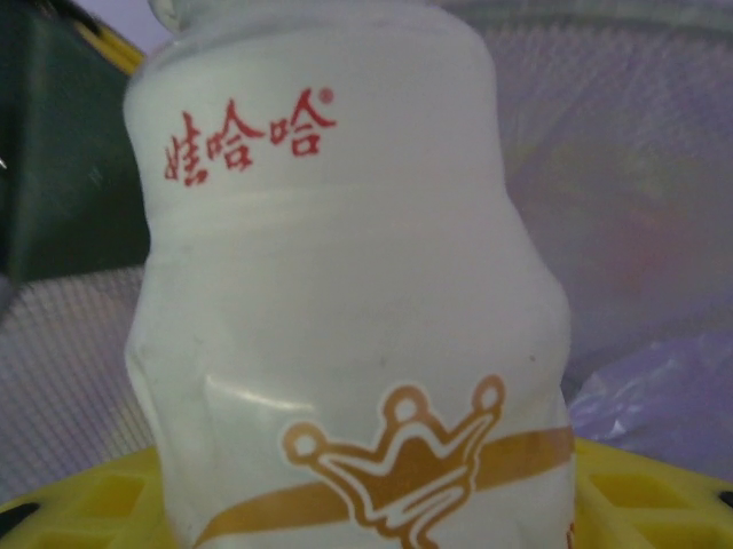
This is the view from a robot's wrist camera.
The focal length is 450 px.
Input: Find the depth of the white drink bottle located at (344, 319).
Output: From the look of it, the white drink bottle located at (344, 319) is 57mm from the camera.
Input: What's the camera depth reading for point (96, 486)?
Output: The z-distance from the camera to point (96, 486) is 69mm.
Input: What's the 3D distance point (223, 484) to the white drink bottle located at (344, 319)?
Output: The 3D distance between point (223, 484) and the white drink bottle located at (344, 319) comes to 25mm.
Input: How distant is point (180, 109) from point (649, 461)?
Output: Point (649, 461) and point (180, 109) sit about 91mm from each other.
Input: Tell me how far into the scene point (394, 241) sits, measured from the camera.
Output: The camera's distance to point (394, 241) comes out to 60mm.
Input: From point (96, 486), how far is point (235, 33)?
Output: Point (96, 486) and point (235, 33) sit about 71mm from each other.
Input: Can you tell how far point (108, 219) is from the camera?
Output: The camera sees point (108, 219) at a depth of 106mm.
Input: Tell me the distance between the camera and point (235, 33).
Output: The range from the camera to point (235, 33) is 63mm.
